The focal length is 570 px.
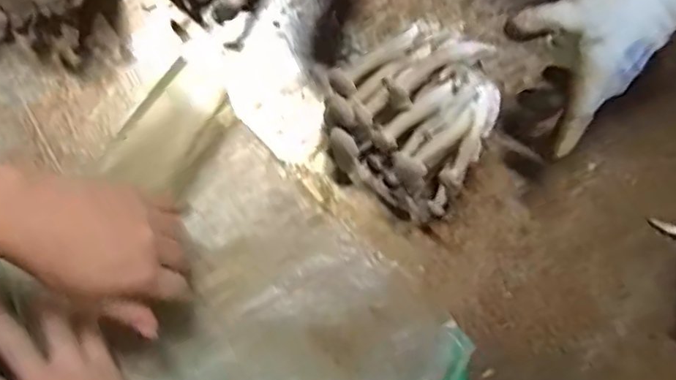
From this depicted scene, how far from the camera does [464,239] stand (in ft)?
1.800

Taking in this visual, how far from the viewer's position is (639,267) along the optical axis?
55.7 centimetres

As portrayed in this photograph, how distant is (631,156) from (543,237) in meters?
0.126

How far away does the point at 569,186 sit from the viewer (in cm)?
57.2

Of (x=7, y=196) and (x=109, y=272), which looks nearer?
(x=7, y=196)

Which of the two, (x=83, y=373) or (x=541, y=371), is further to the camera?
(x=541, y=371)

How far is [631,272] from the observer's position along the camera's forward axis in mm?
556

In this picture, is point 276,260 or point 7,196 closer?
point 7,196

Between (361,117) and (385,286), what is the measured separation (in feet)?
0.517

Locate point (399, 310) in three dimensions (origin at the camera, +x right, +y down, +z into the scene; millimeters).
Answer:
(54, 107, 524)

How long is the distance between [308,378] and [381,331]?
7.6 centimetres

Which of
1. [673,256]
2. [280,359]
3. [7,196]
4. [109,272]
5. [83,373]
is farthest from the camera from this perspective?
[673,256]

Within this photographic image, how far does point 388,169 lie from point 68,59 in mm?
330

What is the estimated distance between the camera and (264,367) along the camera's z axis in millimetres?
509

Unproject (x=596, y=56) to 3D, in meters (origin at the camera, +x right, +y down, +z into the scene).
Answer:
(0.192, -0.101, 0.441)

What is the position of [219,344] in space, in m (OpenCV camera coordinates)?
(-0.106, 0.136, 0.508)

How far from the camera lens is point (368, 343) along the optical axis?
1.703 ft

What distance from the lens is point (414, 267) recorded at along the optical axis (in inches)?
21.12

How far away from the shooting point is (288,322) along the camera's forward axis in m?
0.517

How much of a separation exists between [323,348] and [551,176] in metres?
0.273

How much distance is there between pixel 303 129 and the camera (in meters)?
0.547

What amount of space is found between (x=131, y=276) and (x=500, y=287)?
329 millimetres

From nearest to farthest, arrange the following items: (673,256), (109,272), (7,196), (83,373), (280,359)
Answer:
(7,196) → (109,272) → (83,373) → (280,359) → (673,256)
